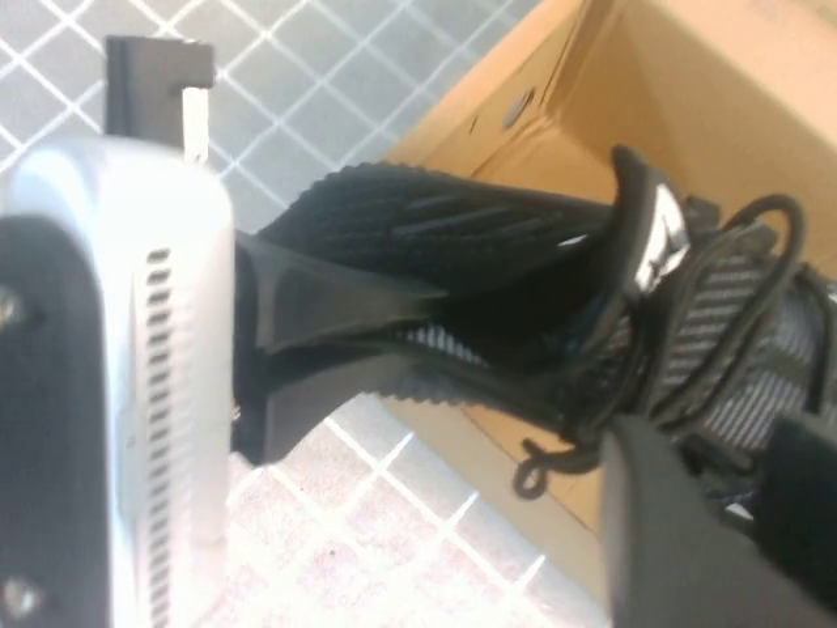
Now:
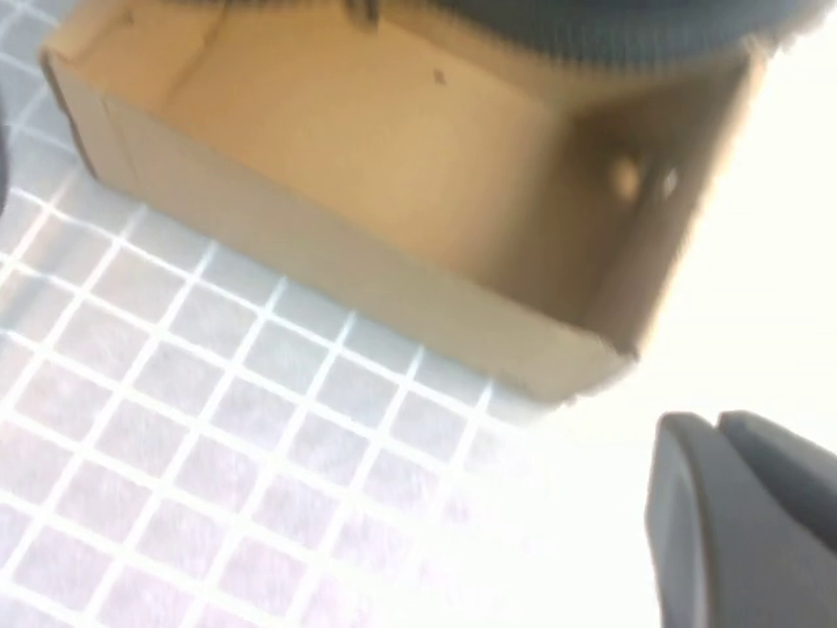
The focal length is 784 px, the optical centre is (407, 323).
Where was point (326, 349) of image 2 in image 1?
[508, 591]
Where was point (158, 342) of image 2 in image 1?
[333, 535]
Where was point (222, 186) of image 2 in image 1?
[449, 423]
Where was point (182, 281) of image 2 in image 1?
[372, 471]
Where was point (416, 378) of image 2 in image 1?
out of view
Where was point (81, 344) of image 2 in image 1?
[256, 519]
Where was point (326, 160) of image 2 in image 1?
hidden
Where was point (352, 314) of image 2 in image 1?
[546, 556]
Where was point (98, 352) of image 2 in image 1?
[271, 532]
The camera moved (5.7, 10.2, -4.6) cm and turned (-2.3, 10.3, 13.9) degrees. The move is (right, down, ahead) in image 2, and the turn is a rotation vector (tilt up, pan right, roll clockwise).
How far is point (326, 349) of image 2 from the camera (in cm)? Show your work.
In image 1: (508, 591)
Lens distortion: small
Without the rotation = (508, 591) rotated by (2.3, -10.3, -13.9) degrees = (423, 539)
Shift in y = 539 - 349 = 190 px
Pixels from centre = 539 - 323 = 216 px
Depth = (focal length * move down - pixels from centre * move ahead) / shift = (784 * 10.2 - 216 * (-4.6)) / 190 = (7996.8 - (-993.6)) / 190 = 8990.4 / 190 = 47.3 cm
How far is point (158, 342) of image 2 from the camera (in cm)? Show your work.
In image 1: (333, 535)
Lens distortion: small
Without the rotation = (333, 535) rotated by (2.3, -10.3, -13.9) degrees = (241, 536)
Shift in y = 536 - 342 = 194 px
Pixels from centre = 536 - 323 = 213 px
Depth = (focal length * move down - pixels from centre * move ahead) / shift = (784 * 10.2 - 213 * (-4.6)) / 194 = (7996.8 - (-979.8)) / 194 = 8976.6 / 194 = 46.3 cm
